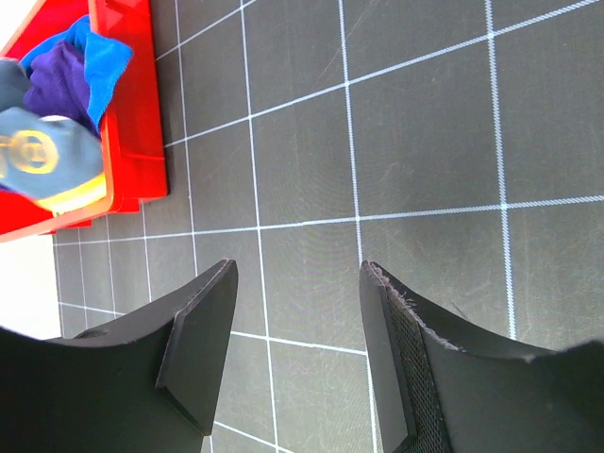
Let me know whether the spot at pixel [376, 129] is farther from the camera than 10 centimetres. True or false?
True.
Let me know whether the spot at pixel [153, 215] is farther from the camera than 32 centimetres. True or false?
True.
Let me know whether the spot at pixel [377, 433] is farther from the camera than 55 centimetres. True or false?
False.
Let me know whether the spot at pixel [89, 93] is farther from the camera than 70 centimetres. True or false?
False.
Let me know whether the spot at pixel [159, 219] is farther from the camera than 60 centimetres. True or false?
False.
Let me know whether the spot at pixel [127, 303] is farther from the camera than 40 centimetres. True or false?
True.
